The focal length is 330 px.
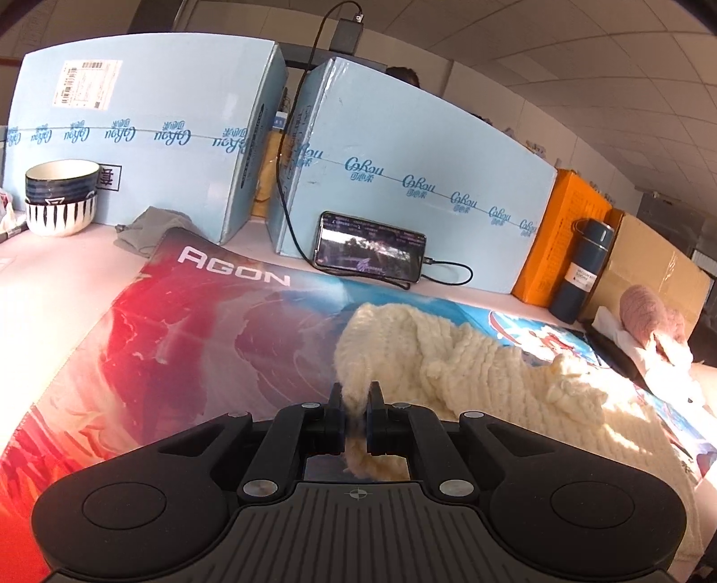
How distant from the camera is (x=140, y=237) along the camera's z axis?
306 mm

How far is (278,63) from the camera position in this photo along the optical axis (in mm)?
331

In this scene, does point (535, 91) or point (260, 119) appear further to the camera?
point (535, 91)

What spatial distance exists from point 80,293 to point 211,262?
0.15 meters

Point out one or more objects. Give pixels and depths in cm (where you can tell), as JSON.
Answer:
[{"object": "satin-finish flask", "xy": [583, 269], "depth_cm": 53.9}, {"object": "cream sweater", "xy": [470, 358]}, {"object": "printed mat", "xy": [179, 323], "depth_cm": 22.0}]

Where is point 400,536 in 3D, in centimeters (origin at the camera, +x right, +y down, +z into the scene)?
(0.7, 3.9, 4.8)

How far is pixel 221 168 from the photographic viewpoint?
1.138 feet

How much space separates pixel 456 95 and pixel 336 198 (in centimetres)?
402.2

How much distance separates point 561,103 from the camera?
2974 mm

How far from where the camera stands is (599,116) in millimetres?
2692

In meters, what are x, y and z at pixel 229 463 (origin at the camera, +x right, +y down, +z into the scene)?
(-0.032, 0.038, 0.072)

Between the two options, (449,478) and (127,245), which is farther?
(127,245)

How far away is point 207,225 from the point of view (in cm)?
37.4

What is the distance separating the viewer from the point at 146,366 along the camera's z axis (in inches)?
6.73

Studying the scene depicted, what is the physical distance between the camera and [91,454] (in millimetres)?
105

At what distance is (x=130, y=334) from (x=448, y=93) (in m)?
4.27

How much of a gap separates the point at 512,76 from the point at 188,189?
13.462ft

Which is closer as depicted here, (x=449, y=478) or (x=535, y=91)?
(x=449, y=478)
